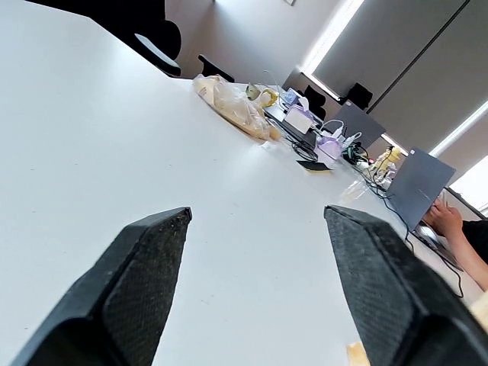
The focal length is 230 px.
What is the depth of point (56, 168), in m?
0.189
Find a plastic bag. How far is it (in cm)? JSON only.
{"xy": [229, 102], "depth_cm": 51.8}
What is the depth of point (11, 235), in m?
0.138
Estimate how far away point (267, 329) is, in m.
0.193
